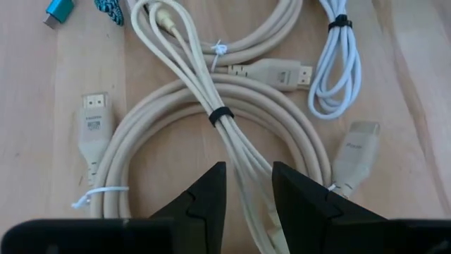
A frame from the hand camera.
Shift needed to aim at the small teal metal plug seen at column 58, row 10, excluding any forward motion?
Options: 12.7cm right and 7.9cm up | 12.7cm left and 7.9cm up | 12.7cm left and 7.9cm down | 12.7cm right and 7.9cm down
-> 12.7cm left and 7.9cm up
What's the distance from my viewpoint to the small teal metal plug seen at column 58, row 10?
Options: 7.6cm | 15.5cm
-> 15.5cm
